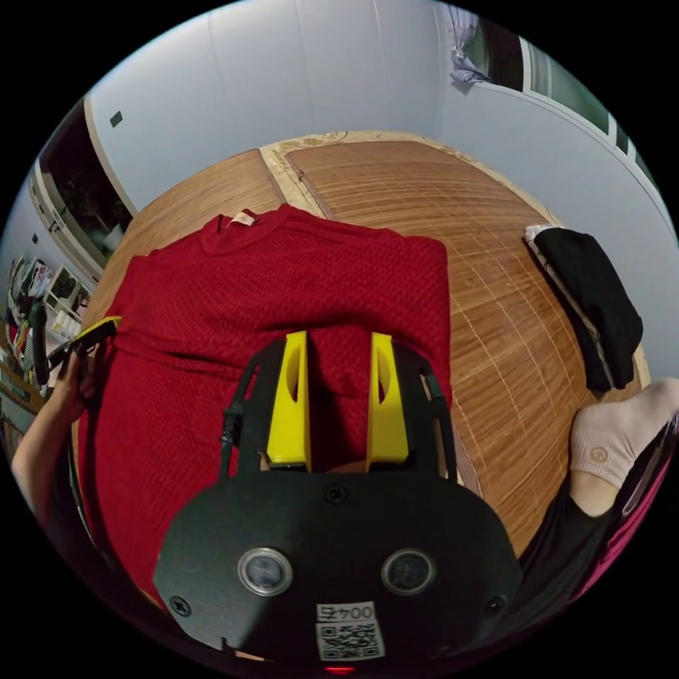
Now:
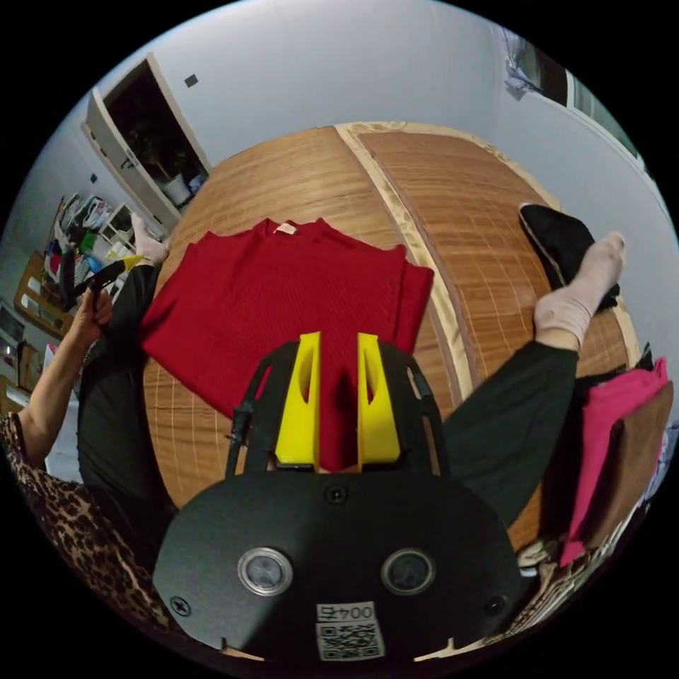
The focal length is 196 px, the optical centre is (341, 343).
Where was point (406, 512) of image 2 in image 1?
on the gripper
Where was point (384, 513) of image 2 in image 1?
on the gripper
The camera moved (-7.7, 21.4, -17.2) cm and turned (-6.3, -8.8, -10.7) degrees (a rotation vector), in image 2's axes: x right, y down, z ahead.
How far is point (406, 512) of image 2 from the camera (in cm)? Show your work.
Match in image 1: it moves with the camera, so can't triangulate
Depth ≈ 4.0 cm
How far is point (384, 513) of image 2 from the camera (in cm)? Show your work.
Match in image 1: it moves with the camera, so can't triangulate
Depth ≈ 4.0 cm
